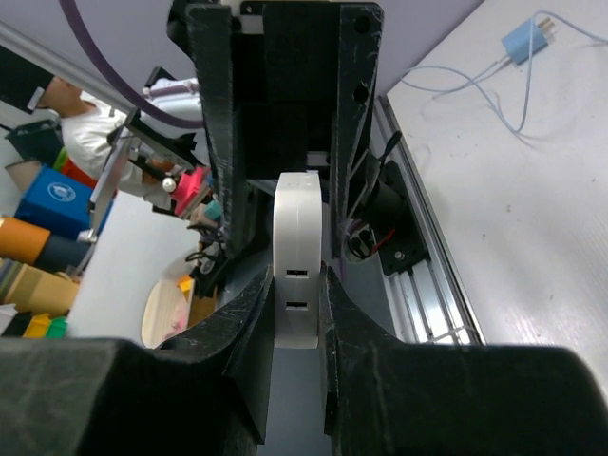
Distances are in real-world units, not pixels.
I want to know how far the spot at (397, 140) is from the spot at (479, 282).
Estimated: 264 mm.
Checking: how far is the spot at (264, 148) from my camera right now?
The camera is 219 mm from the spot at (264, 148).
Let me check the distance from the spot at (264, 148) to the spot at (546, 325).
Estimated: 314 mm.
Depth-wise, the spot at (546, 325) or the spot at (397, 140): which comes first?
I'd say the spot at (546, 325).
What's the distance to the spot at (479, 282) from the camera position?
I'd estimate 421 mm.
